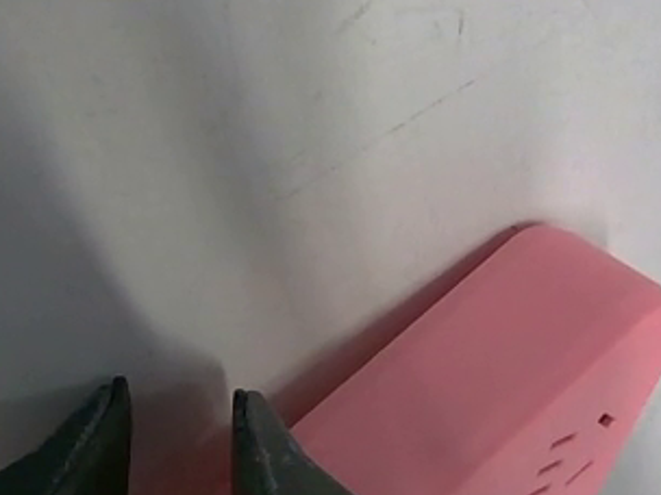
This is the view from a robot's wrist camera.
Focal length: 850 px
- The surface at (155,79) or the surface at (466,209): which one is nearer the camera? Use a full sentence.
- In the depth comparison of the surface at (155,79) and the surface at (466,209), the closer one is the surface at (155,79).
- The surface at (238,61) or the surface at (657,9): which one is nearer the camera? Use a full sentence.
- In the depth comparison of the surface at (238,61) and the surface at (657,9), the closer one is the surface at (238,61).
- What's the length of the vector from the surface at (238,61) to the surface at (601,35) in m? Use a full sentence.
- A straight line from the surface at (238,61) to the surface at (601,35) would be 0.071 meters long.
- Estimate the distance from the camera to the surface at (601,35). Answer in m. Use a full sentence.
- From the viewpoint of this photo, the surface at (601,35) is 0.160 meters away.
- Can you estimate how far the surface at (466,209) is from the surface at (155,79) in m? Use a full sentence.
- The Euclidean distance from the surface at (155,79) to the surface at (466,209) measures 0.069 meters.
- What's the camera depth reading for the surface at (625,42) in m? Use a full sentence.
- The distance between the camera and the surface at (625,42) comes out to 0.164 meters.
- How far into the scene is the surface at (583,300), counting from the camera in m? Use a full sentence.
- The depth of the surface at (583,300) is 0.157 meters.
